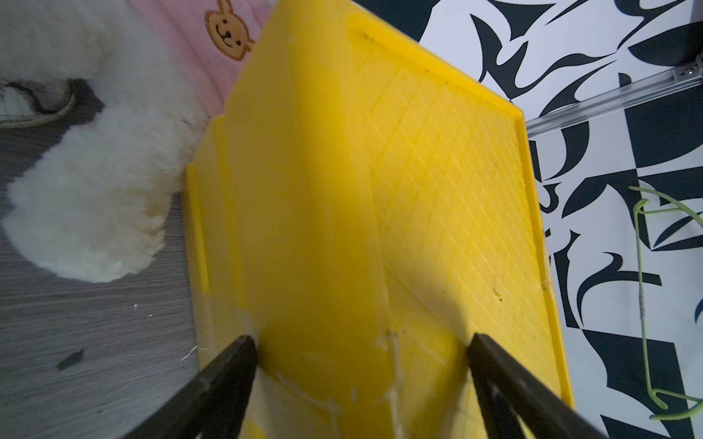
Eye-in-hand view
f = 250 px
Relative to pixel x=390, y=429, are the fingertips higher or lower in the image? higher
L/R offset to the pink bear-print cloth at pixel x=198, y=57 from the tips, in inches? 4.3 inches to the left
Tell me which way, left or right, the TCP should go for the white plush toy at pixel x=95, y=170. left
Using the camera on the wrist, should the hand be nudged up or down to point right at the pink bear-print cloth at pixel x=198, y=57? up
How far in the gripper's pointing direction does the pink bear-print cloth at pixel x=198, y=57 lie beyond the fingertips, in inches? approx. 5.2 inches
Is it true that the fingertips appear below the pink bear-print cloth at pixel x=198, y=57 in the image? yes
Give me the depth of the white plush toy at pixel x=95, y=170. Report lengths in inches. approx. 5.5 inches
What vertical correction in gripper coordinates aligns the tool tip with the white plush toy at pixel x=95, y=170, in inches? 1.7 inches up
